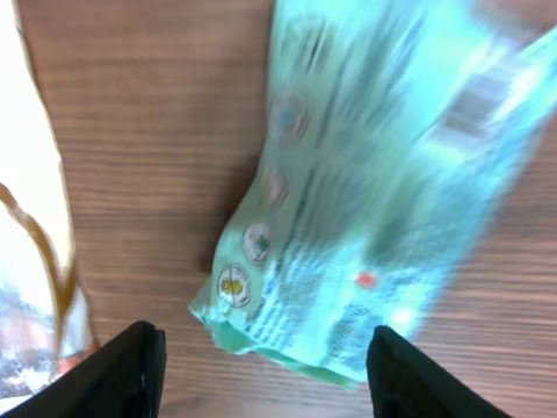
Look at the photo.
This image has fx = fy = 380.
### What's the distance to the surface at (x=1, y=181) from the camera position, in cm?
14.0 cm.

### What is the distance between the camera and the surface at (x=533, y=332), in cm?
14.0 cm.

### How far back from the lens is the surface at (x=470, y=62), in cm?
9.9 cm.

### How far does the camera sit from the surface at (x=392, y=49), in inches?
3.8 in.

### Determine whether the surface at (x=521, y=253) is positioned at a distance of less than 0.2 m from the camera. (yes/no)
Yes.

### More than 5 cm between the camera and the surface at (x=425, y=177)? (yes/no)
Yes.

